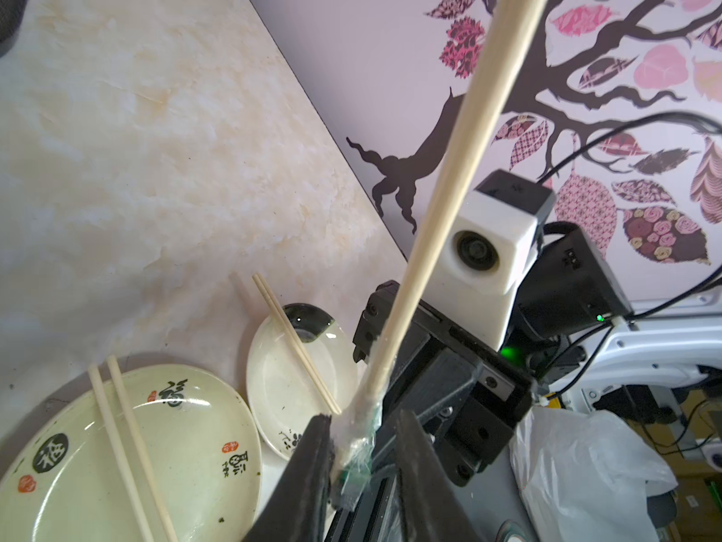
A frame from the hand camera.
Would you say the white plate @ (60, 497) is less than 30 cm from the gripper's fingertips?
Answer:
Yep.
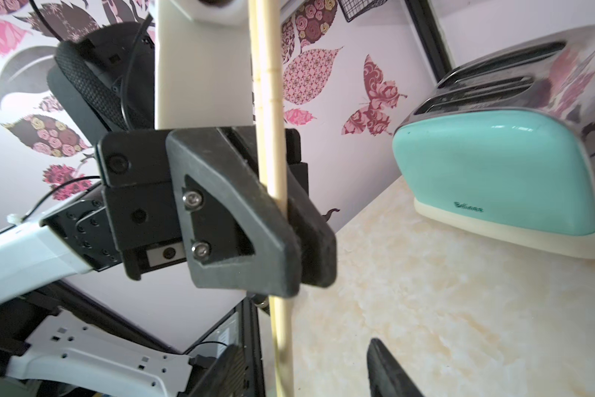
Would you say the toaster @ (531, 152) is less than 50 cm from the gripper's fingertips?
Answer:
Yep.
